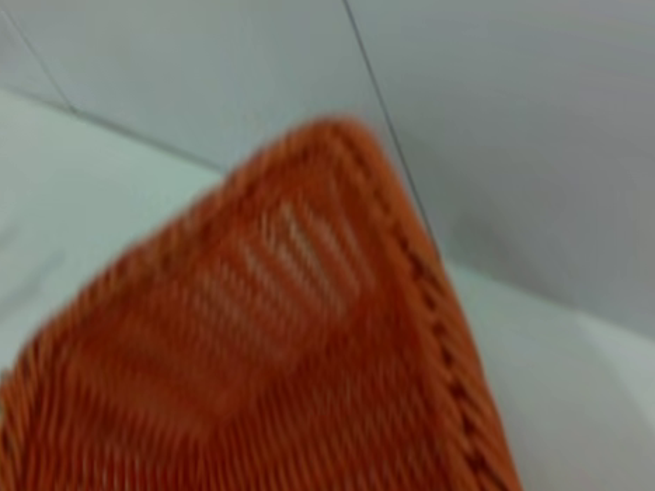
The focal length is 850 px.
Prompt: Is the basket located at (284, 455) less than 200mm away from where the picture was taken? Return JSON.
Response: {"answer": false}

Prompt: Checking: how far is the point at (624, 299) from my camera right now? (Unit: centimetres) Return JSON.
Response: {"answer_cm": 36.7}

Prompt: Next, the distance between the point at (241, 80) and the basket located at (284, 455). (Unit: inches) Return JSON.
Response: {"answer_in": 8.1}

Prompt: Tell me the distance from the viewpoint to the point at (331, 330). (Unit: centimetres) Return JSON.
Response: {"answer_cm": 42.2}

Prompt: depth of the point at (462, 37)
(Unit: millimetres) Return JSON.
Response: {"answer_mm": 330}

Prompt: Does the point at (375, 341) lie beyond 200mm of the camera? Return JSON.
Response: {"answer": true}

